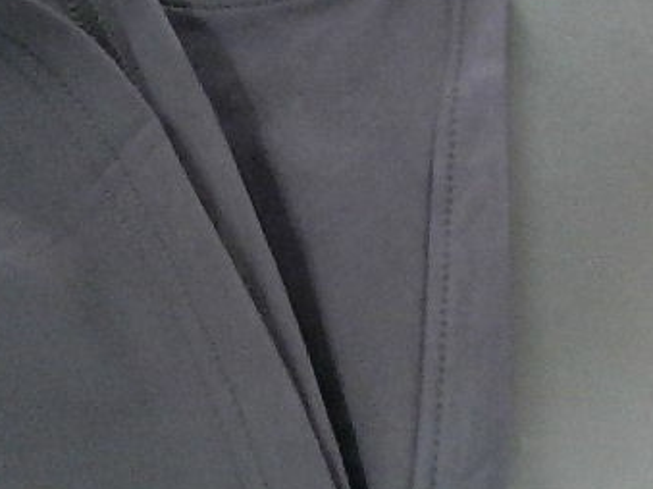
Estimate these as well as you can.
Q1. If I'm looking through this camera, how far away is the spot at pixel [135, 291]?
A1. The spot at pixel [135, 291] sits about 0.22 m away.

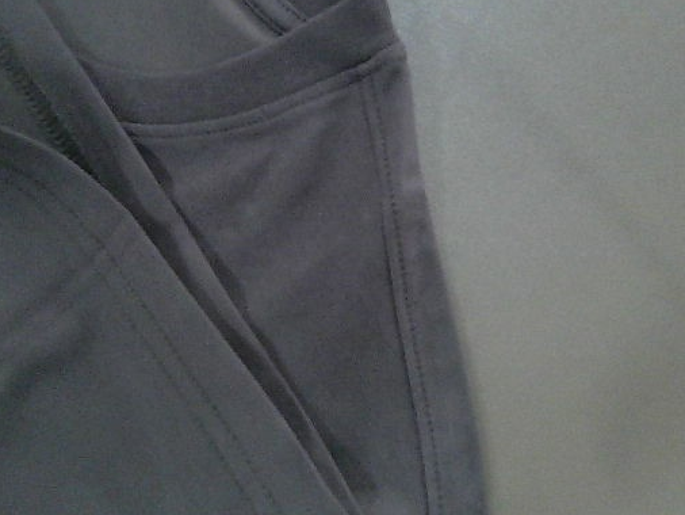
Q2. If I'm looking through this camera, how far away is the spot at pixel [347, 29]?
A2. The spot at pixel [347, 29] sits about 0.18 m away.

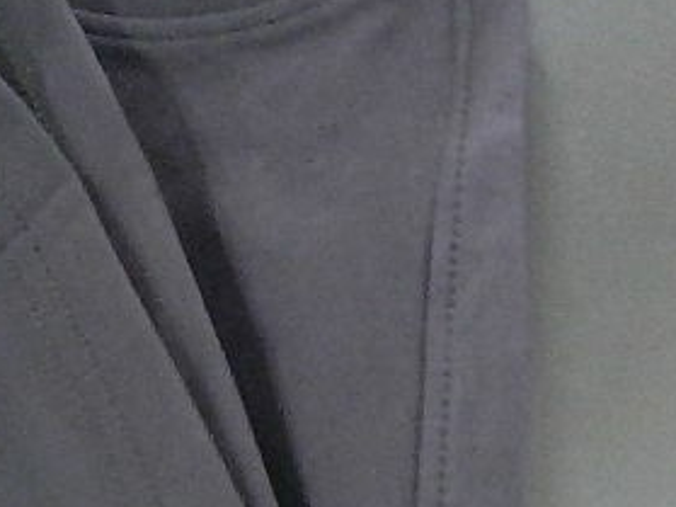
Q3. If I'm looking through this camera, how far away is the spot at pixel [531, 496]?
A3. The spot at pixel [531, 496] sits about 0.21 m away.

